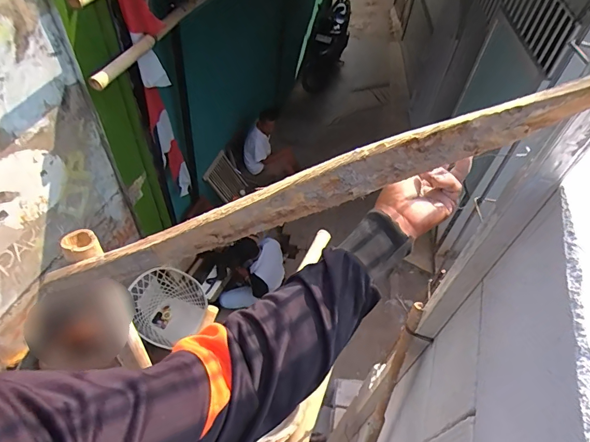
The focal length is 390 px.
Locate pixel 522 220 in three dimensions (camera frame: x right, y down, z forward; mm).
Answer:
(261, 0, 444)

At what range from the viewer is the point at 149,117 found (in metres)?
2.161

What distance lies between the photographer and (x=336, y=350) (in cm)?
37.4

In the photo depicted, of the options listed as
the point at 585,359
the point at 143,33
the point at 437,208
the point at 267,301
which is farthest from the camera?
the point at 143,33

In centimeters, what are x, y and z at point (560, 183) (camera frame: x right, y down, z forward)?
(26.9, -3.8, 39.1)

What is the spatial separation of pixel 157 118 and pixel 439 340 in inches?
79.03

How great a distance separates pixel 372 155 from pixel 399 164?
0.027 meters

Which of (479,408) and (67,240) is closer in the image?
(479,408)

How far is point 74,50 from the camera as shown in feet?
5.504

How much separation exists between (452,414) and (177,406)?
37.5 cm

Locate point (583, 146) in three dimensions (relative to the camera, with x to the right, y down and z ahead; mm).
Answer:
(267, -69, 357)

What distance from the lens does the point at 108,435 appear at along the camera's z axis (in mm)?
243

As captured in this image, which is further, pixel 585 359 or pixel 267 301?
pixel 267 301

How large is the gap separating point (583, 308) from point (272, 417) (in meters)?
0.274

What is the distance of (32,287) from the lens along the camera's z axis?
6.390ft

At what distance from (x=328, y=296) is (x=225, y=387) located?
12.3 cm

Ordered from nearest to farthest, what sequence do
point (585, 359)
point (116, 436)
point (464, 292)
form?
point (116, 436), point (585, 359), point (464, 292)

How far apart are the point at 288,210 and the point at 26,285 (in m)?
1.966

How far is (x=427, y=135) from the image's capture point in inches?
13.83

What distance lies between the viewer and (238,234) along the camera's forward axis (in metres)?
0.486

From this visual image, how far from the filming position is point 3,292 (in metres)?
1.769

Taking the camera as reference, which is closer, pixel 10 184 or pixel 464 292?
pixel 464 292

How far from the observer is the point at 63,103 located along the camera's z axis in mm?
1702
